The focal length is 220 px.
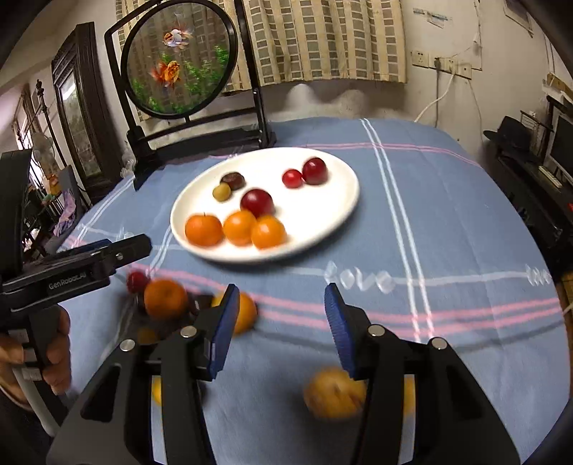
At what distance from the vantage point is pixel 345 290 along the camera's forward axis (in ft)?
0.63

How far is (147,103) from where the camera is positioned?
379 millimetres

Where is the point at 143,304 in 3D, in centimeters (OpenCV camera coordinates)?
(-15.4, 7.8, 19.7)

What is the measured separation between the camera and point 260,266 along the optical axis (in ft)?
0.75

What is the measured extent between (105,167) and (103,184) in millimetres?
178

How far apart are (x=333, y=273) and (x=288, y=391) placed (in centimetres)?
11.6

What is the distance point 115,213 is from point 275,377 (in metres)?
0.46

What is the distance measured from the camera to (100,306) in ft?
0.69

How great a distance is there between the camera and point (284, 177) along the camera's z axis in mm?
311

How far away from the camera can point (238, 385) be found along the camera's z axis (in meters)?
0.14

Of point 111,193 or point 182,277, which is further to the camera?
point 111,193

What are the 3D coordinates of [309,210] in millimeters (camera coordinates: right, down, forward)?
(32, -29, 278)

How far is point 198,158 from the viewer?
1.618 ft

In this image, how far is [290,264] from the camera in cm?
22.3

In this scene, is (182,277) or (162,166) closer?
(182,277)

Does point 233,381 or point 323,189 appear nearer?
point 233,381

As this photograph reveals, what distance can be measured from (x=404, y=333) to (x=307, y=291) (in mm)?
96

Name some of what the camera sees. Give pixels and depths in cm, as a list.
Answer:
- brownish-yellow fruit (333, 393): 10.8 cm
